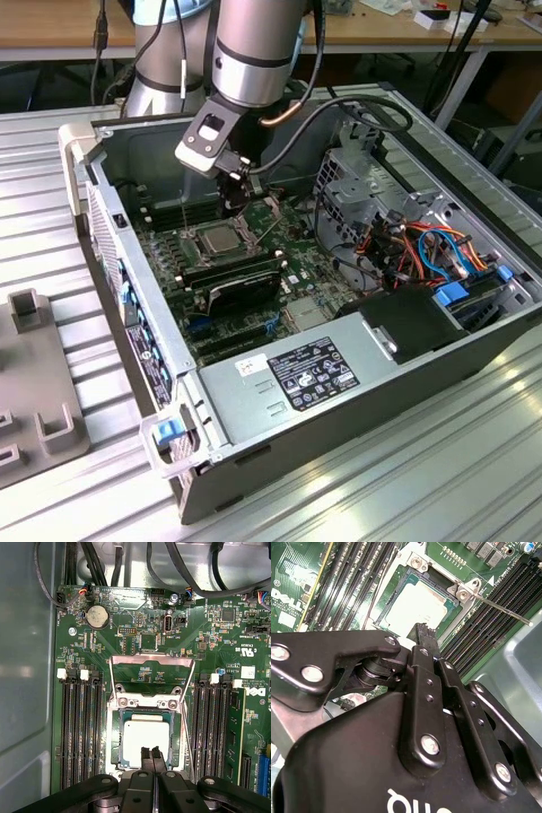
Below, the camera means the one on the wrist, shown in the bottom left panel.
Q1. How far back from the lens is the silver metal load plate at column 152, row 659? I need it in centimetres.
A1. Maybe 20.6 cm.

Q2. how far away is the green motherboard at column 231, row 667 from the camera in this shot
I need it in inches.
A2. About 8.4 in.

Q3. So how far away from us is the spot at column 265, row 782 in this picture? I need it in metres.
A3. Somewhere near 0.206 m.

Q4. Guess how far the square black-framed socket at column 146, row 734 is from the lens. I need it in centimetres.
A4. Roughly 20.8 cm from the viewpoint.

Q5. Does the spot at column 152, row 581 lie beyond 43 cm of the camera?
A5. no

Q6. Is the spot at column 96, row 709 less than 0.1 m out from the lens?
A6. no

